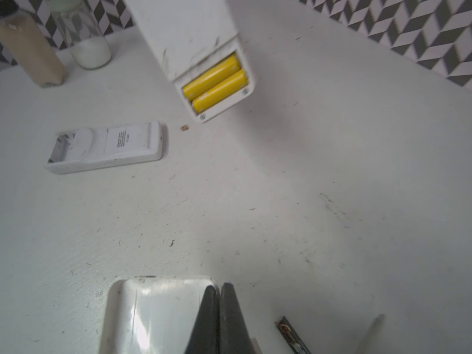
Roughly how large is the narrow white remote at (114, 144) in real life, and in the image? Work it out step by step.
Actual size ≈ 13.7 cm
Edges: (51, 154), (162, 137)
Apparent size = √((162 - 51)² + (154 - 137)²) = 112 px
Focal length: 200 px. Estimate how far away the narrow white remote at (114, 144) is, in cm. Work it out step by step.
Depth = focal length · actual size / apparent size = 200 · 13.7 / 112 = 24.5 cm
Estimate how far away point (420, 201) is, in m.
0.20
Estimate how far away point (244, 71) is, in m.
0.14
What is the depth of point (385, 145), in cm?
24.0
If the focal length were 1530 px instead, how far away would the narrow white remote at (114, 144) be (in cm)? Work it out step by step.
Depth = focal length · actual size / apparent size = 1530 · 13.7 / 112 = 187.2 cm
